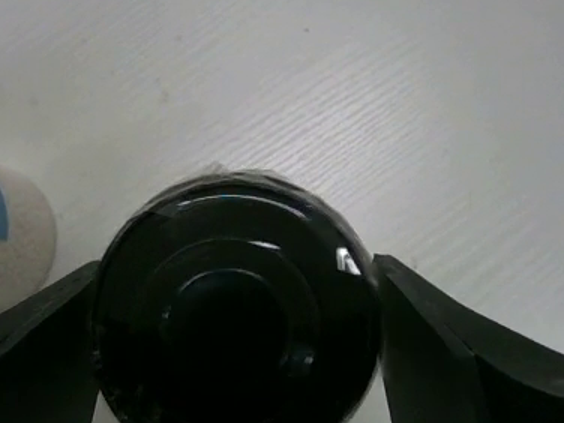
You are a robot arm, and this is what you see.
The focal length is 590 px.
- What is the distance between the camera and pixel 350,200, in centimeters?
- 22.4 centimeters.
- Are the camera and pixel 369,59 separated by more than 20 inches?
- Nope.
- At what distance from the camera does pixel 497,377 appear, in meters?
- 0.076 meters.
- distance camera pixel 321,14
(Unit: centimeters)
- 23.3 centimeters.
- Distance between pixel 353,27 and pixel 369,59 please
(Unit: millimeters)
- 15 millimeters.
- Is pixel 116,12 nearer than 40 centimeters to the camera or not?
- Yep.
